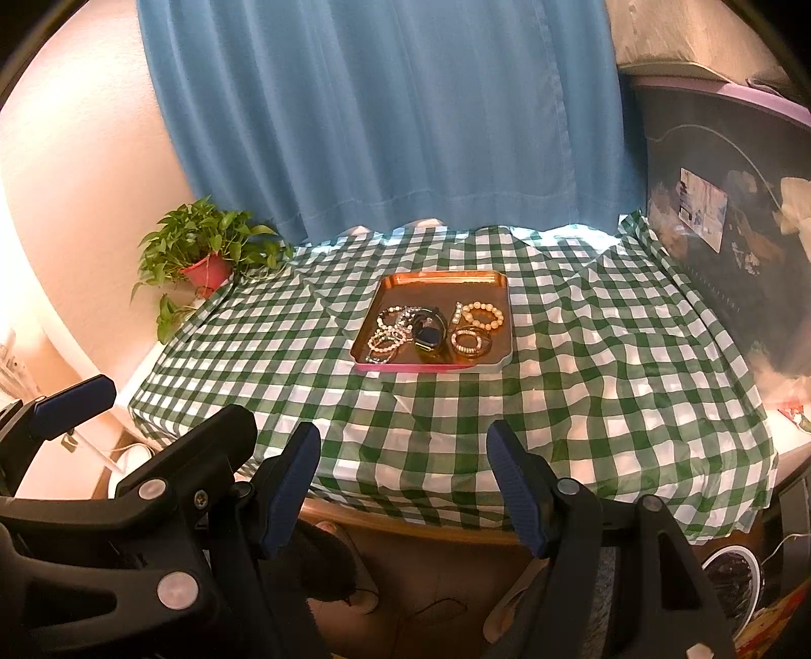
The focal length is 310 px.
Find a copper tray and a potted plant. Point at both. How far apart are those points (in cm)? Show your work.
Copper tray: pixel (443, 289), depth ~ 59.4 cm
Potted plant: pixel (201, 243), depth ~ 68.7 cm
Difference across the image ~ 65.0 cm
Depth difference = 68.7 - 59.4 = 9.3 cm
Total distance = sqrt(difference across the image**2 + depth difference**2) = sqrt(65.0**2 + 9.3**2) = 65.7 cm
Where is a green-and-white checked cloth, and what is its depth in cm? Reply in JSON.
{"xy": [626, 383], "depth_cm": 35.3}
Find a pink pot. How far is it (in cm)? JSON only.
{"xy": [212, 270], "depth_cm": 72.2}
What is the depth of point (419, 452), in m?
0.36
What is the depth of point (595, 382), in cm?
34.9
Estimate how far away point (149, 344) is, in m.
0.70
